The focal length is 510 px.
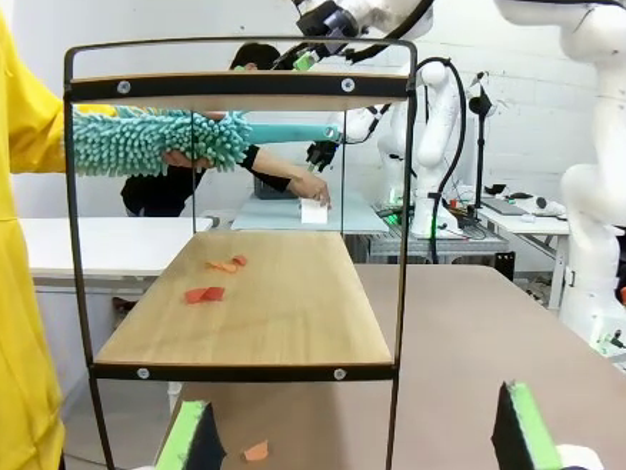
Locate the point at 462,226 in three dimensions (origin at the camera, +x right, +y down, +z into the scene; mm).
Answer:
(667, -43, 2241)

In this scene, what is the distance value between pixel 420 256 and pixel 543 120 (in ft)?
7.735

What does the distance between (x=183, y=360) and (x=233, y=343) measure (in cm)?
3.9

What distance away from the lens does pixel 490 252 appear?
206.3cm

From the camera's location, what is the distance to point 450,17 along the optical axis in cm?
351.5

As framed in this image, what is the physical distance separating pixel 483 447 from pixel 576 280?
0.617 metres

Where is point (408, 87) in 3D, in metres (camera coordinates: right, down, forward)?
(0.054, -0.085, 0.284)

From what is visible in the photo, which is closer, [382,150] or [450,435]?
[450,435]

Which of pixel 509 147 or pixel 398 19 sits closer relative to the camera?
pixel 398 19

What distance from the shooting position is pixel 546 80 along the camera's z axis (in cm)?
364.0

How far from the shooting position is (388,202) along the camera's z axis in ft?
9.361

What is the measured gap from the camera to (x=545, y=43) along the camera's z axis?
3588mm

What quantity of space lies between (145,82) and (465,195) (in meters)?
2.632

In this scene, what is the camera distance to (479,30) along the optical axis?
3541 mm

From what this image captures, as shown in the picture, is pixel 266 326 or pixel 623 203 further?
pixel 623 203

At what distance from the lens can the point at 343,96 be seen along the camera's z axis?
0.282 m

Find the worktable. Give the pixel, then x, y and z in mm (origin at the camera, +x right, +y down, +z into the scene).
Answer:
(502,326), at (307, 146, 789)

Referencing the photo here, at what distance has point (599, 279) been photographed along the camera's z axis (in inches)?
36.41
